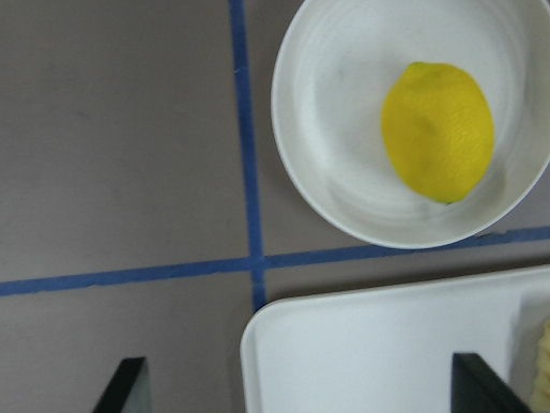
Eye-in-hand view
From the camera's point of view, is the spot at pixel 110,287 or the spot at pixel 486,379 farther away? the spot at pixel 110,287
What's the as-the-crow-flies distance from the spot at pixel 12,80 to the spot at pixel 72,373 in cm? 20.9 centimeters
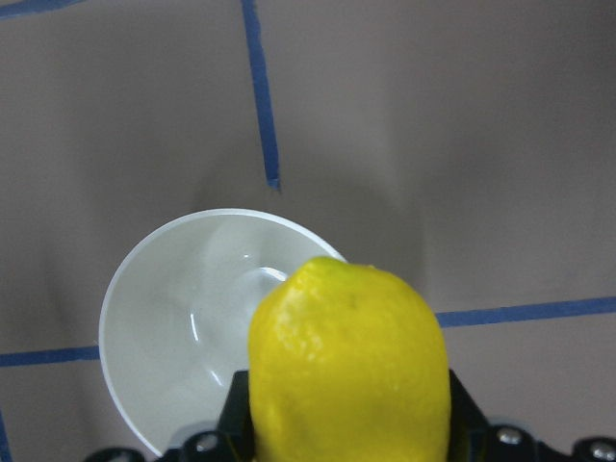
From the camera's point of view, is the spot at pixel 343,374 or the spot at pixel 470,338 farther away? the spot at pixel 470,338
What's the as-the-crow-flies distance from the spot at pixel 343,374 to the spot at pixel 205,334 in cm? 19.5 centimeters
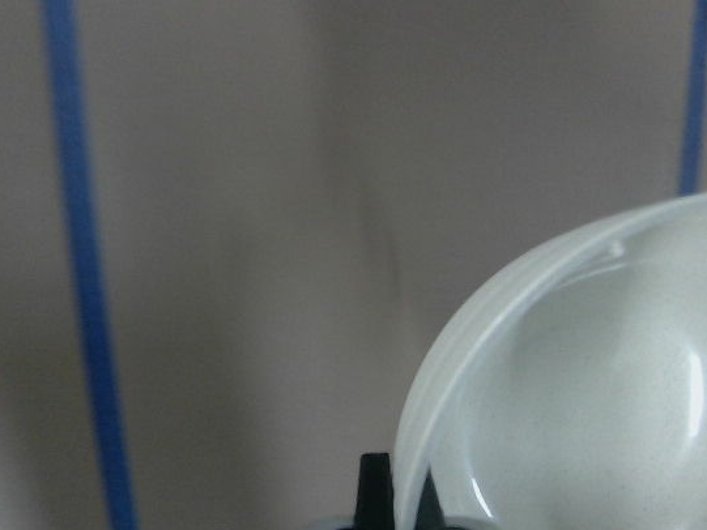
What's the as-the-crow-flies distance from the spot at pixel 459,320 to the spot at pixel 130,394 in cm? 12.9 centimeters
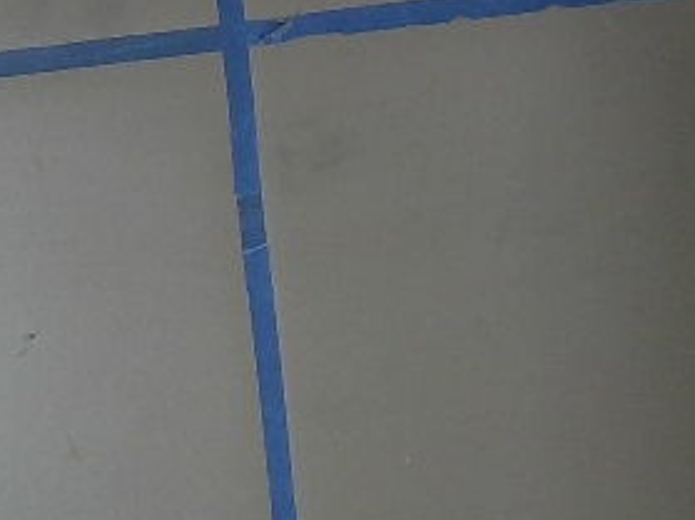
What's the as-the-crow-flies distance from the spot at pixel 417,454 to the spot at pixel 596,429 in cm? 7.3 centimeters
